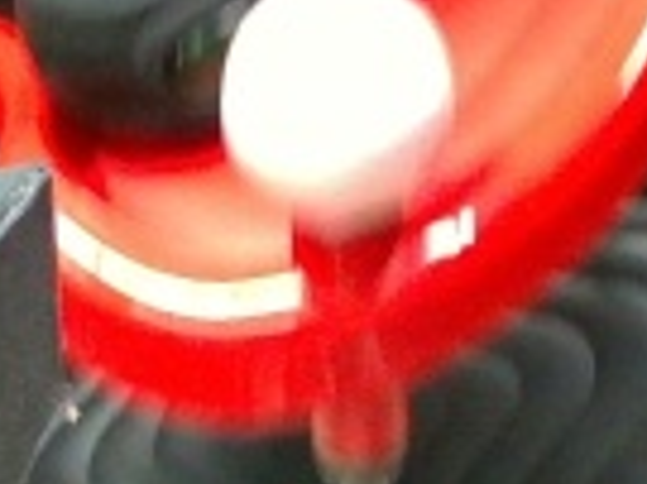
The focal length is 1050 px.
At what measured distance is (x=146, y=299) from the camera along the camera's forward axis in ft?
0.53

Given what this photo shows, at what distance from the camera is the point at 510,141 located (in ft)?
0.53

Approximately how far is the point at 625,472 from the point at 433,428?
0.07 m

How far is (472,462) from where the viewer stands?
1.152 ft

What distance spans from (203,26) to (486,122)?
0.181 ft

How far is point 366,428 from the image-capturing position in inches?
6.34

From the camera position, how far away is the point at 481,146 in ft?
0.54

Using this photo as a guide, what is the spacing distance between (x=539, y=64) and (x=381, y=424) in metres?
0.06

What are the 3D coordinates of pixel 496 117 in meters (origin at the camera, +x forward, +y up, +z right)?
(0.168, 0.020, 0.028)

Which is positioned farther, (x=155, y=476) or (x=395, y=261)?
(x=155, y=476)

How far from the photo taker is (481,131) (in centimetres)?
16.7

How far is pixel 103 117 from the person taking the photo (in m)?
0.20

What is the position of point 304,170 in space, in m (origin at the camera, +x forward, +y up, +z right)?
(0.140, 0.010, -0.003)

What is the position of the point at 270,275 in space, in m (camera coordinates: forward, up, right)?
(0.160, -0.005, -0.008)

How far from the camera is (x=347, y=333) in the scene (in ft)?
0.50

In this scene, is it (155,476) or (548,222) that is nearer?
(548,222)

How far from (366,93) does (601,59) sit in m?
0.05

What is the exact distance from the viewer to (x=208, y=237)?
174 millimetres

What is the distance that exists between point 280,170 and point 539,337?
0.25m

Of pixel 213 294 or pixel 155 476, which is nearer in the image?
pixel 213 294

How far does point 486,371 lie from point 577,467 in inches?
1.94
